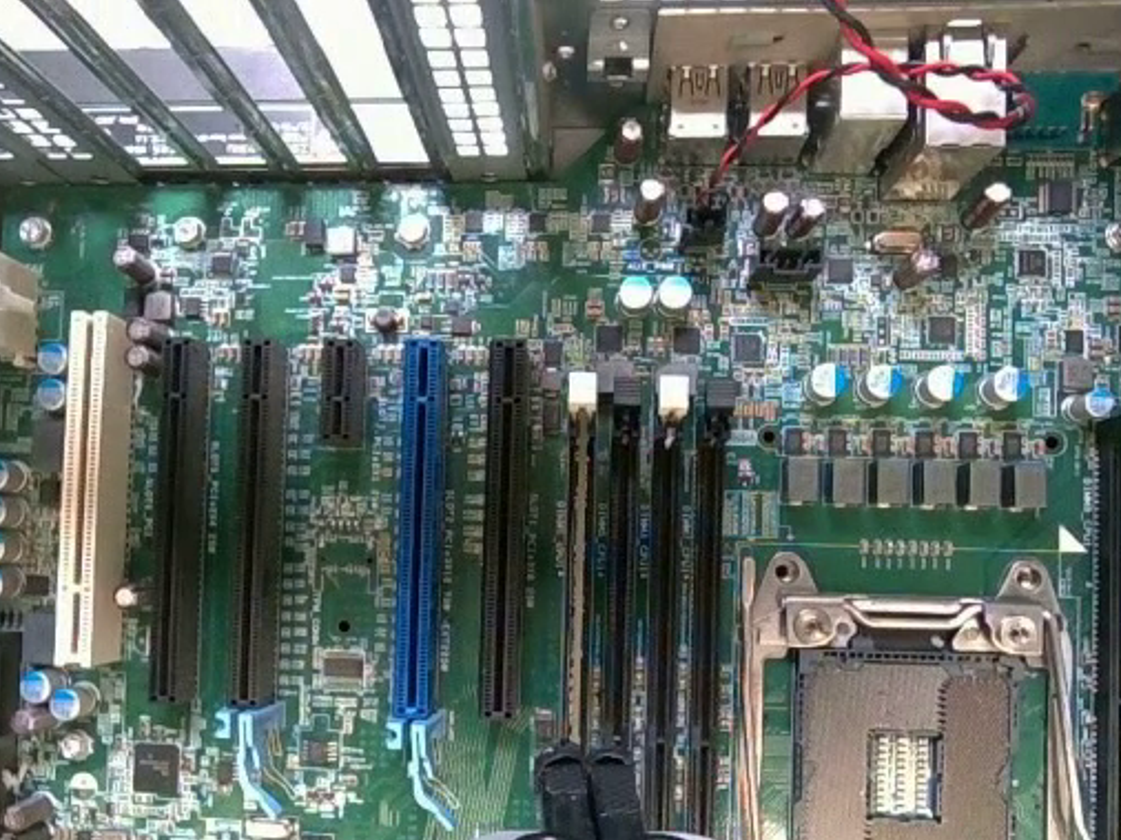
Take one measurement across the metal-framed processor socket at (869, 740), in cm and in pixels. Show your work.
Real size ≈ 7.5 cm
Opposite edges: (742, 737), (1063, 746)
Apparent size = √((1063 - 742)² + (746 - 737)²) = 321 px
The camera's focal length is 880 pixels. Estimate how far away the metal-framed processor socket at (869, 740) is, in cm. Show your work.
Distance from the camera = focal length × real size / apparent size = 880 × 7.5 / 321 = 20.6 cm
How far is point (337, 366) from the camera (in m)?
0.21
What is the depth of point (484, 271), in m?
0.22
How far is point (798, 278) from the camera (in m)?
0.20
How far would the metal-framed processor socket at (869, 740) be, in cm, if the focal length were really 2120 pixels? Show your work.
Distance from the camera = focal length × real size / apparent size = 2120 × 7.5 / 321 = 49.5 cm
